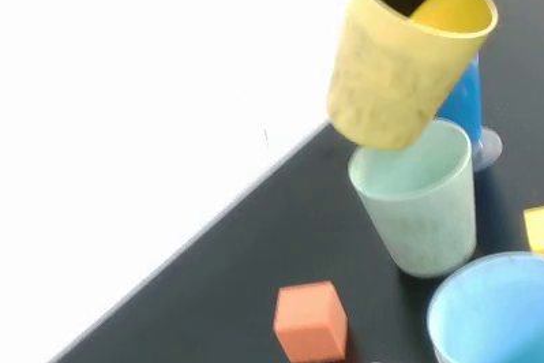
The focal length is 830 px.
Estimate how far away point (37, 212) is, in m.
0.59
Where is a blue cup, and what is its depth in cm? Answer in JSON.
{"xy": [513, 320], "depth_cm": 42.6}
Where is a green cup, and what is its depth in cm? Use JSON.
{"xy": [411, 214], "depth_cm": 51.8}
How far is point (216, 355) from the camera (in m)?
0.58
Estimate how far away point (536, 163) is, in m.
0.63
